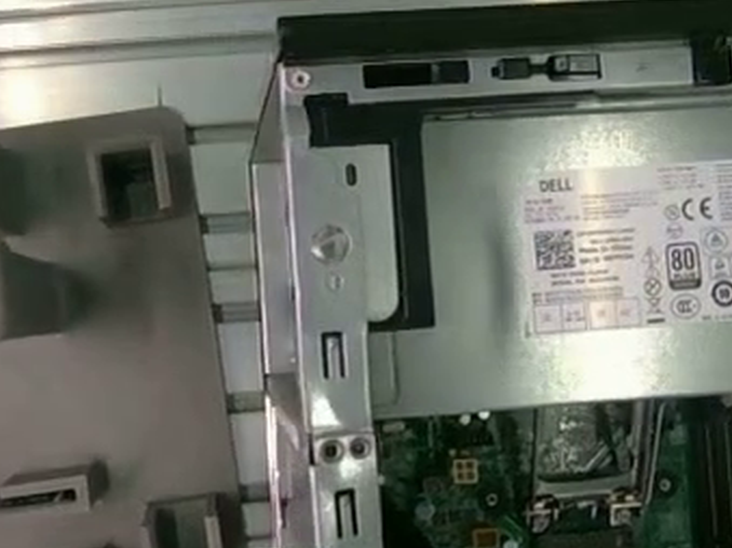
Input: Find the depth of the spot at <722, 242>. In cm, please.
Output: Somewhere near 24.0cm.
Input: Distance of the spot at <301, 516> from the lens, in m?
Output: About 0.234m.
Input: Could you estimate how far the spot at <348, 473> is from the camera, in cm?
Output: Its depth is about 20.7cm.
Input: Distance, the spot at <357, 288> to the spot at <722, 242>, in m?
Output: They're about 0.100m apart.
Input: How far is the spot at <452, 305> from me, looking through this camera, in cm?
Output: Approximately 22.6cm.
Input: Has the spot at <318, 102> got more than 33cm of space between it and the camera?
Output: no
